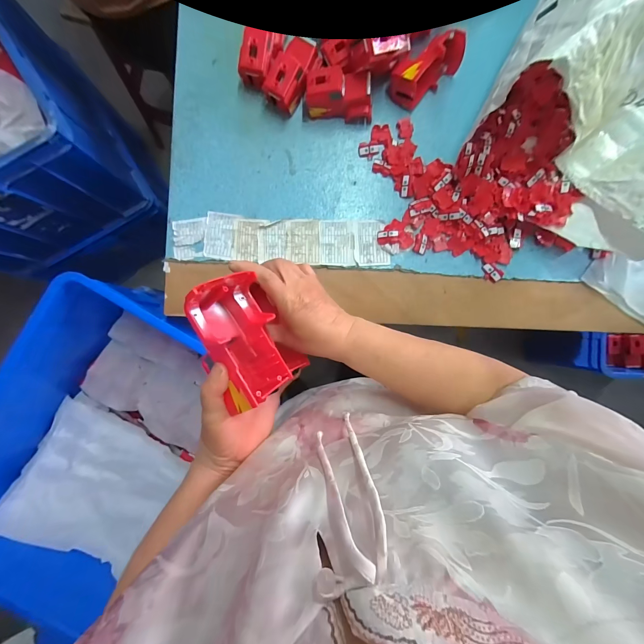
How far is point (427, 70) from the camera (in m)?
0.499
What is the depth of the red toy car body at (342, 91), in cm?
53.2
